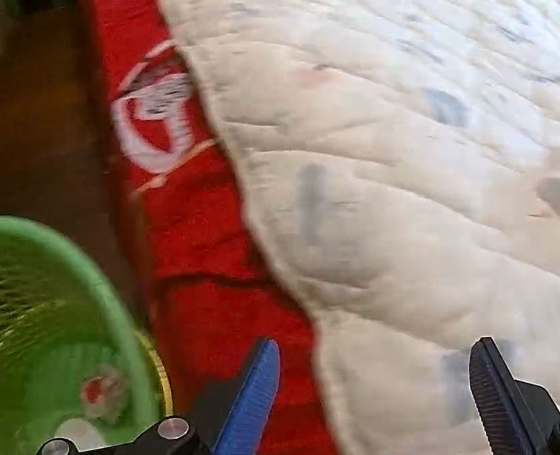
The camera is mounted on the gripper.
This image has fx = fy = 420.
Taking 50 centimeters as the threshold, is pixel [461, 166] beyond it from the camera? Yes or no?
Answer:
no
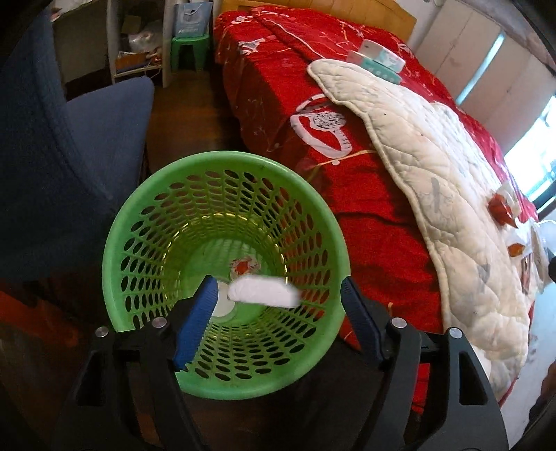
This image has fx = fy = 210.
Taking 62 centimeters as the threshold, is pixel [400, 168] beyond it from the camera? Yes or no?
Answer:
no
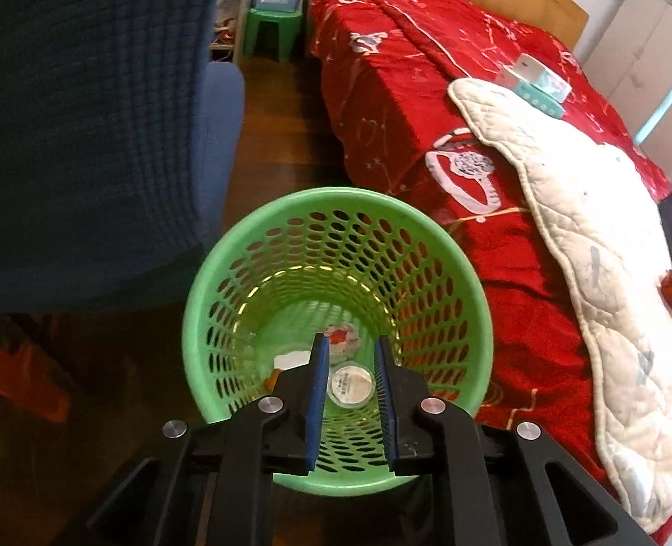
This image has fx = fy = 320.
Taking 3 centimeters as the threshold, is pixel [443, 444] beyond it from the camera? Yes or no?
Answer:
yes
